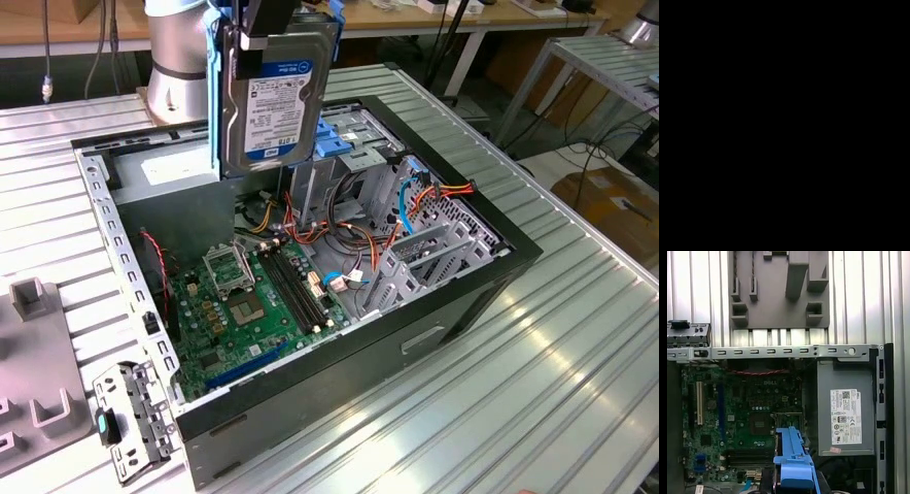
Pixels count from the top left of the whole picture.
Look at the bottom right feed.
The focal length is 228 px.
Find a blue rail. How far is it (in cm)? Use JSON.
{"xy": [793, 471], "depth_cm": 12.3}
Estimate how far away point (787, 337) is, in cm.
47.7
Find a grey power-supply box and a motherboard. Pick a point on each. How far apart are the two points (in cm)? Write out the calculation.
Grey power-supply box: at (848, 417), depth ≈ 32.0 cm
Motherboard: at (745, 417), depth ≈ 46.2 cm
Gap in the image plane ≈ 16.7 cm
Depth gap = 46.2 − 32.0 = 14.2 cm
Distance = √(gap in the image plane² + depth gap²) = √(16.7² + 14.2²) = 21.9 cm
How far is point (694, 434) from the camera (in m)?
0.462
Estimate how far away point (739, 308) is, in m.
0.442
